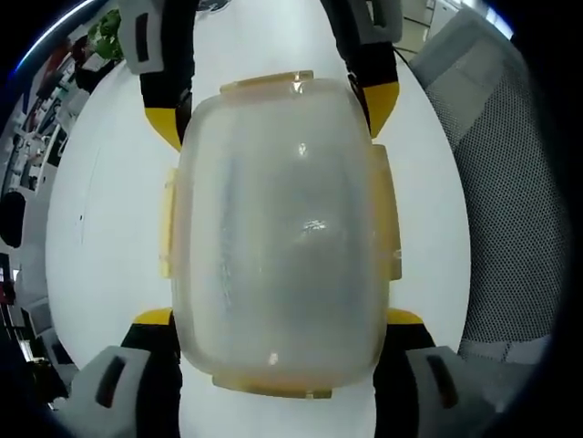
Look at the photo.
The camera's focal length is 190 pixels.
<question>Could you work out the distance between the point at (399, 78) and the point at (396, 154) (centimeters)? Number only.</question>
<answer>13.2</answer>
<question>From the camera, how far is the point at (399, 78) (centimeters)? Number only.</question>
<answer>16.7</answer>
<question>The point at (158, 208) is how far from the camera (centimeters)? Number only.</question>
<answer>18.0</answer>
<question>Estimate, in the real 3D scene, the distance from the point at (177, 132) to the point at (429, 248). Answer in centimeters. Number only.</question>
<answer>20.8</answer>
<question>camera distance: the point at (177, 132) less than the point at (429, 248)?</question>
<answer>yes</answer>
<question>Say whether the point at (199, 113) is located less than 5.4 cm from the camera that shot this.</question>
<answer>no</answer>
